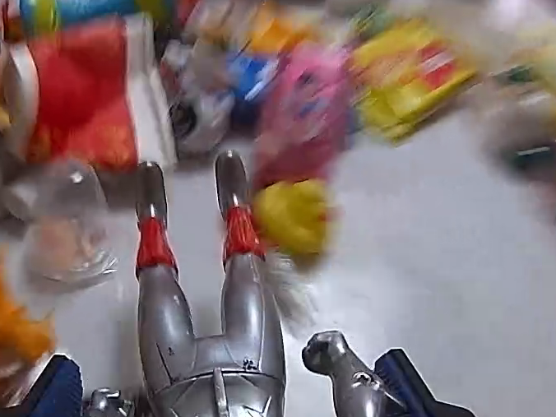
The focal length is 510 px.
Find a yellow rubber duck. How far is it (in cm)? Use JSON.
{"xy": [292, 216], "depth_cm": 20.5}
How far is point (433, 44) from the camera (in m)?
0.314
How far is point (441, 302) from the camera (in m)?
0.195
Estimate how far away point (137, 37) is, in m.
0.247
